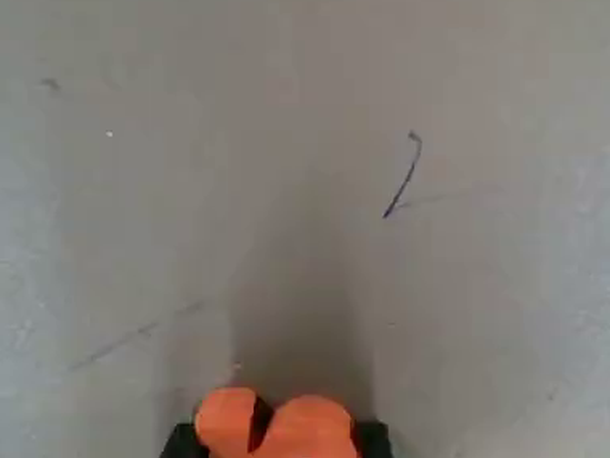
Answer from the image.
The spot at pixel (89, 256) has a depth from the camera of 0.15m.
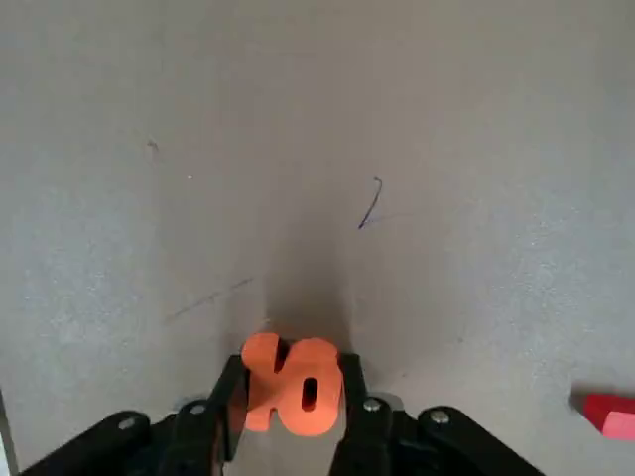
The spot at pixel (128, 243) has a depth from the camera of 0.15m.
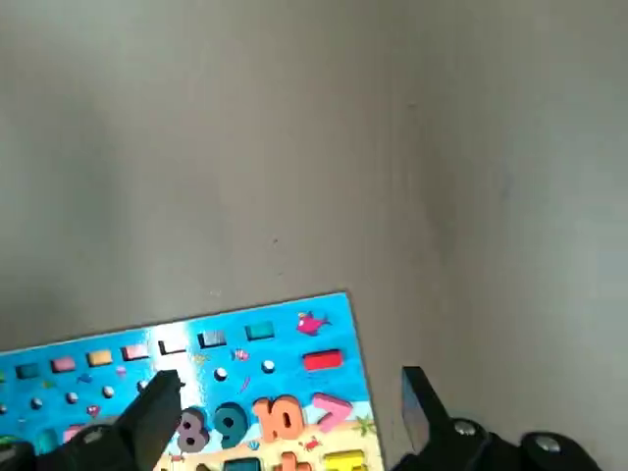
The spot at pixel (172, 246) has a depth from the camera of 0.34m.
